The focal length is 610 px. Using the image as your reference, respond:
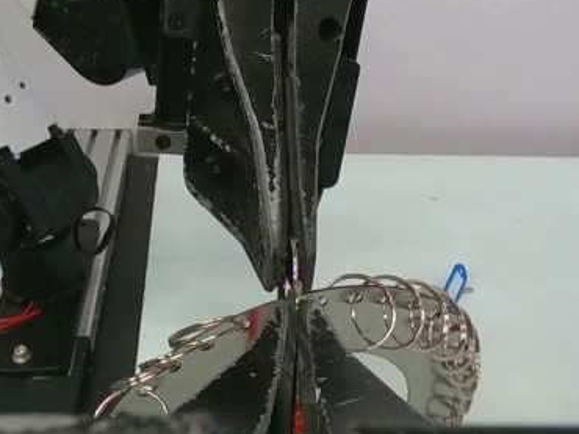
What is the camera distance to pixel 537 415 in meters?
0.481

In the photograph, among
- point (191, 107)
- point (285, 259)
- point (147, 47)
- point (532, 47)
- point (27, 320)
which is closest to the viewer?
point (285, 259)

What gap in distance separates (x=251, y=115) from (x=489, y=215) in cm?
57.5

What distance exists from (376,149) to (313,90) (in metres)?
0.679

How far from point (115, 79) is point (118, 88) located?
1.554ft

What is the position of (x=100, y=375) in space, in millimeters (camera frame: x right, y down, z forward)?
(-151, 127, 487)

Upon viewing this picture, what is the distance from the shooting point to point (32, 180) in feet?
1.491

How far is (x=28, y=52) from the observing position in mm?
737

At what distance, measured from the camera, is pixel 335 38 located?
199 millimetres

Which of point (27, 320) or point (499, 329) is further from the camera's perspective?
point (499, 329)

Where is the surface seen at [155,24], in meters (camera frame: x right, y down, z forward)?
(-0.066, -0.096, 0.309)

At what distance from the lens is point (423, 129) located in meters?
0.849

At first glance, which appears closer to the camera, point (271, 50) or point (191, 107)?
point (271, 50)

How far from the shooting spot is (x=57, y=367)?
47.2 centimetres

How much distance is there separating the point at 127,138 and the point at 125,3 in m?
0.508

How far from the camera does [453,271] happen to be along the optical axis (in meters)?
0.597

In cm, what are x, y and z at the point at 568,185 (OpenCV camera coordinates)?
(35.7, -4.0, 77.3)

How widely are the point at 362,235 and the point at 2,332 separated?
1.177 ft

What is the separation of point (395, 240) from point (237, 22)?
490mm

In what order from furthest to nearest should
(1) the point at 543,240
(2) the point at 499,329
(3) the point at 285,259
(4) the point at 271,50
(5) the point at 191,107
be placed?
(1) the point at 543,240 > (2) the point at 499,329 > (5) the point at 191,107 > (4) the point at 271,50 > (3) the point at 285,259

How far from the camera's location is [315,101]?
19.2 cm

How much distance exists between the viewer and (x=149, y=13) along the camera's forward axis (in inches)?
12.02

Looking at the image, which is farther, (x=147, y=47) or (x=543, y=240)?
(x=543, y=240)
